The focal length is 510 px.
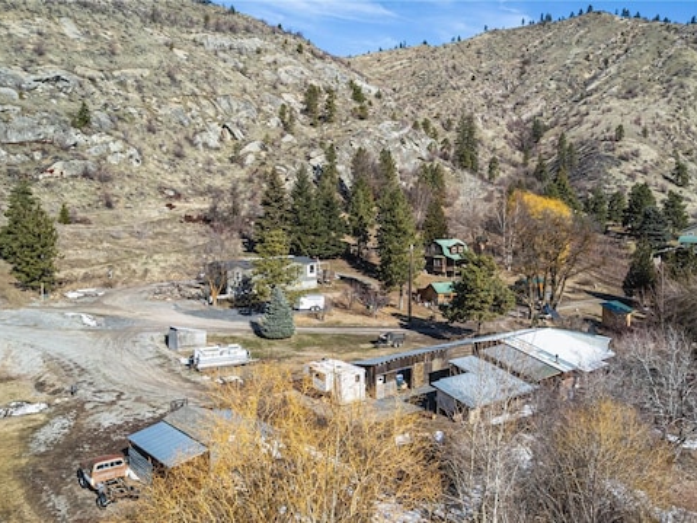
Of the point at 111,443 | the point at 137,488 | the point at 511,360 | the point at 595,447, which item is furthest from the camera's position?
the point at 511,360

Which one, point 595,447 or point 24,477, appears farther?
point 24,477

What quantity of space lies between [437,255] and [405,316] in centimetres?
1997

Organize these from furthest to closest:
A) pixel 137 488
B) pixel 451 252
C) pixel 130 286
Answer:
pixel 451 252
pixel 130 286
pixel 137 488

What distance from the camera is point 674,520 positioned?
827 inches

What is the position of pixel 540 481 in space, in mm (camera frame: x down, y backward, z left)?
(9201, -21090, -8050)

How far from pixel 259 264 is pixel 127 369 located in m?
20.0

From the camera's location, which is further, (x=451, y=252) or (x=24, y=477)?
(x=451, y=252)

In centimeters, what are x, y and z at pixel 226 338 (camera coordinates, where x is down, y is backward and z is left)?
(695, -4714, 1095)

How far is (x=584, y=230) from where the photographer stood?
6468cm

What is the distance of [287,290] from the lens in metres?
57.6

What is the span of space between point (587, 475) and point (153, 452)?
18543 mm

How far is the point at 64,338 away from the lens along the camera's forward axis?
4458 centimetres

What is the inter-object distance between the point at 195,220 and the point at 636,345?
64.2 m

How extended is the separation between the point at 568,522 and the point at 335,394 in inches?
546

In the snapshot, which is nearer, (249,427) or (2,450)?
(249,427)

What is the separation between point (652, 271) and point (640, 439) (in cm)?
5243

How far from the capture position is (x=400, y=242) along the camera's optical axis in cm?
6533

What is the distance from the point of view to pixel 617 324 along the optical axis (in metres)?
58.6

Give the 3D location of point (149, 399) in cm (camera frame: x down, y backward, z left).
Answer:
(889, -3395, 1276)

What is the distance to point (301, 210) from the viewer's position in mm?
75684

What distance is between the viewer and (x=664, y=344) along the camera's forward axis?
34.2 metres

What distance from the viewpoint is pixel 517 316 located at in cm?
6242
